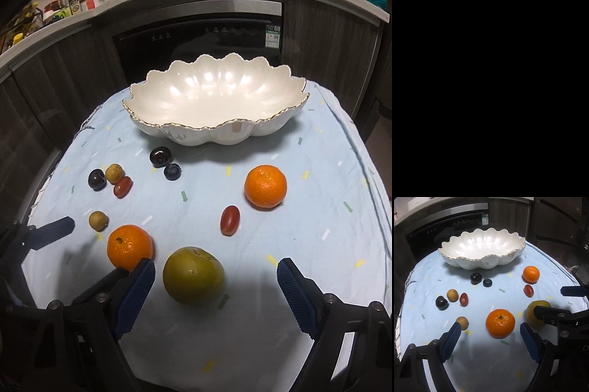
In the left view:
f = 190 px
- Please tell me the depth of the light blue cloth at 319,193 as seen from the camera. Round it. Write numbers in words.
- eighteen centimetres
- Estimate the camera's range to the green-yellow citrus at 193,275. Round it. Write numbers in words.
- twelve centimetres
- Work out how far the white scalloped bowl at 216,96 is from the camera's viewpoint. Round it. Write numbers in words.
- thirty-one centimetres
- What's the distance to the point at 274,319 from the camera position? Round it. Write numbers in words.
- twelve centimetres
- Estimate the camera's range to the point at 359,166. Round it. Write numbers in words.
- eighteen centimetres
